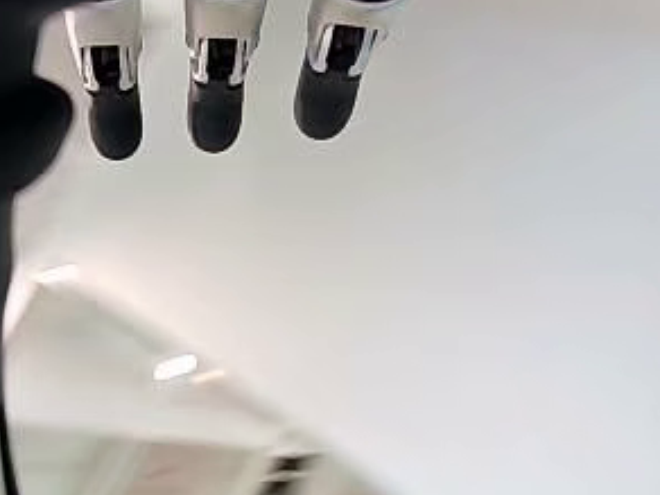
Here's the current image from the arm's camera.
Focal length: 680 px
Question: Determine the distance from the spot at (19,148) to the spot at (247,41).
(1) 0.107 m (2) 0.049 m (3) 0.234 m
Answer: 1

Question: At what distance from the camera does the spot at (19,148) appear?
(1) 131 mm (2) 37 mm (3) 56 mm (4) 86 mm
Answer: 3

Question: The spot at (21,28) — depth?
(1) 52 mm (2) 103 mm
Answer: 1

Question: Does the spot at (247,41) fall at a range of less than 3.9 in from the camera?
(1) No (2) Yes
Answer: 1

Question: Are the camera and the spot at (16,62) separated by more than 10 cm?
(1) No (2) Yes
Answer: 1

